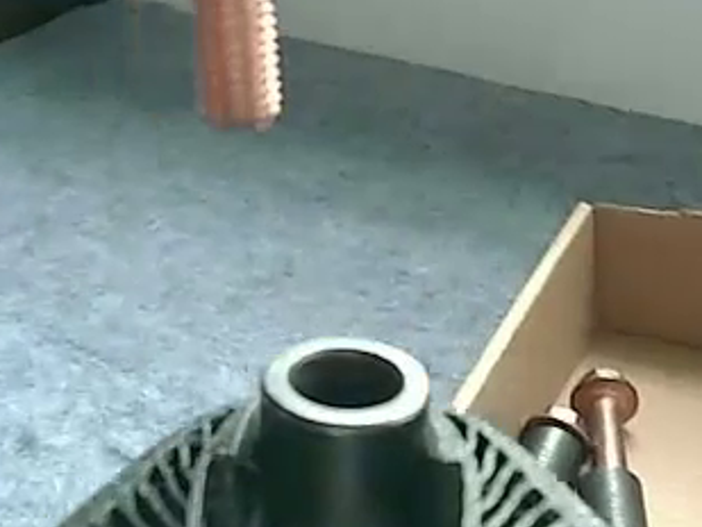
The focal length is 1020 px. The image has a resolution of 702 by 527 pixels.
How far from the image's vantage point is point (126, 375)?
36.8 cm

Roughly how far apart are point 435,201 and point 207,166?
12.2 cm

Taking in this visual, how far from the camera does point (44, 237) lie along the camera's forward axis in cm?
46.4

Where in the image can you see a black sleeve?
(335, 512)

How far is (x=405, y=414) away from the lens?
111mm

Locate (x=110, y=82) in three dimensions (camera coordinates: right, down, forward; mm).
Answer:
(-146, -110, 625)

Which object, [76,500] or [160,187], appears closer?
[76,500]

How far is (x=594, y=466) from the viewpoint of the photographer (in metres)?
0.28

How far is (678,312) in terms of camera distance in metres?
0.34

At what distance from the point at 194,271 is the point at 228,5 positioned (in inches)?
12.19

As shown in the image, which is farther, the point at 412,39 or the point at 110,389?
the point at 412,39

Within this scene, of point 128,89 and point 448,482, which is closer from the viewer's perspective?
point 448,482

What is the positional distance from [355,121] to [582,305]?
228 mm

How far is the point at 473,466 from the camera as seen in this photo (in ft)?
0.36

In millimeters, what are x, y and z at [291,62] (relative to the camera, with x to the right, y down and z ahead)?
(-36, -122, 621)

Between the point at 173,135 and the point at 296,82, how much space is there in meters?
0.09

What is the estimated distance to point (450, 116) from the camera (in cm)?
53.2

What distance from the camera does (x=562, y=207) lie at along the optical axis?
43.9 cm
